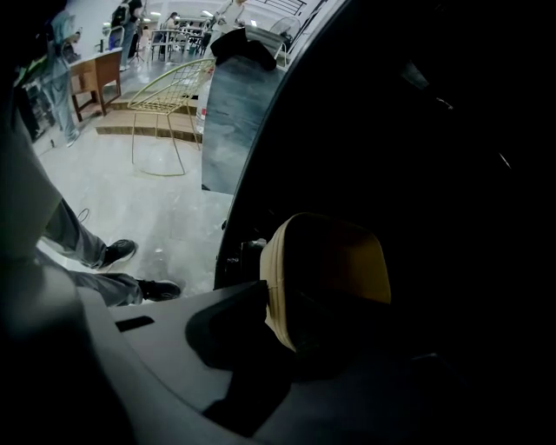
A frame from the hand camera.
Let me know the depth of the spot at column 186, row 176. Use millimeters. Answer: I'd say 834 mm.
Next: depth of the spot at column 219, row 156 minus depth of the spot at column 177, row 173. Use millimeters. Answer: Approximately -171 mm.
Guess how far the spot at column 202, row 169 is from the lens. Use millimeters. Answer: Its depth is about 692 mm.
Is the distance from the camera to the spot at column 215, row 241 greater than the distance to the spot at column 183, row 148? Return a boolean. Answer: false
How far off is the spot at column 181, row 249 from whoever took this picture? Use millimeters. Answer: Estimated at 649 mm.
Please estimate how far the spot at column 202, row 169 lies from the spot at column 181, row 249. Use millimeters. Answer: 486 mm or so.
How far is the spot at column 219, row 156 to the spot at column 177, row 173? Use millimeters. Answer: Somewhere around 461 mm.
